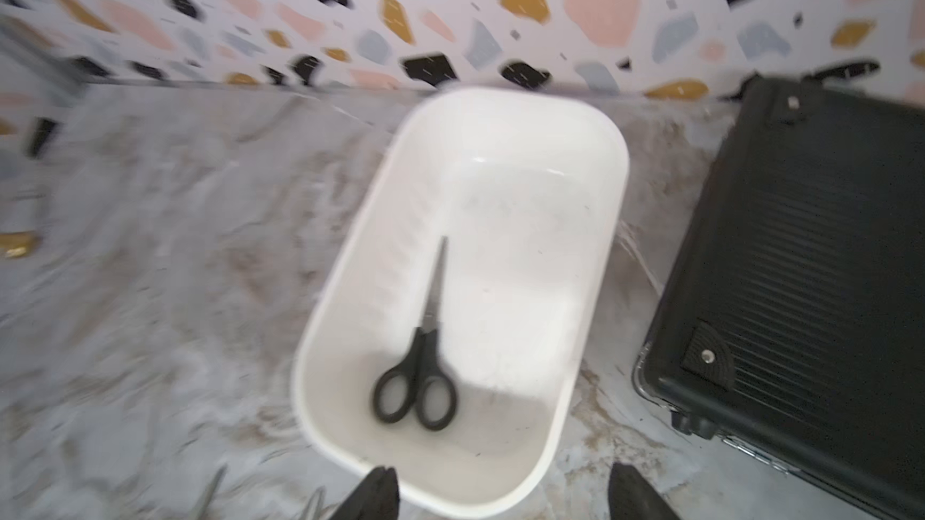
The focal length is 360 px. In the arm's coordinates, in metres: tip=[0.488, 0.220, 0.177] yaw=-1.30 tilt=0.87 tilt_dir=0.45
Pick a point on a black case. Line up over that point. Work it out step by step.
Black case: pixel (834, 347)
Going straight down, the gripper lands at: (544, 464)
Error right in the image ≈ 0.143 m
Error up in the image ≈ 0.051 m
Image right, in the arm's axes = (cos(yaw), sin(yaw)) = (cos(-1.30), sin(-1.30)) = (0.267, -0.964)
Image up, in the arm's axes = (-sin(yaw), cos(yaw)) = (0.964, 0.267)
Move = error right · image right + error up · image up = 0.143 · (0.267, -0.964) + 0.051 · (0.964, 0.267) = (0.087, -0.124) m
New position = tip + move = (0.488, 0.220) + (0.087, -0.124) = (0.575, 0.096) m
Length of the move = √(0.087² + (-0.124)²) = 0.151 m
Lined up already (within 0.02 m)? 0.151 ≥ 0.02, so no
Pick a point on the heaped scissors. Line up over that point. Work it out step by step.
Heaped scissors: pixel (418, 371)
Going straight down, the gripper lands at: (544, 464)
Error right in the image ≈ -0.098 m
Error up in the image ≈ 0.054 m
Image right, in the arm's axes = (cos(yaw), sin(yaw)) = (cos(-1.30), sin(-1.30)) = (0.267, -0.964)
Image up, in the arm's axes = (-sin(yaw), cos(yaw)) = (0.964, 0.267)
Move = error right · image right + error up · image up = -0.098 · (0.267, -0.964) + 0.054 · (0.964, 0.267) = (0.026, 0.109) m
New position = tip + move = (0.488, 0.220) + (0.026, 0.109) = (0.514, 0.329) m
Length of the move = √(0.026² + 0.109²) = 0.112 m
Lined up already (within 0.02 m)? 0.112 ≥ 0.02, so no
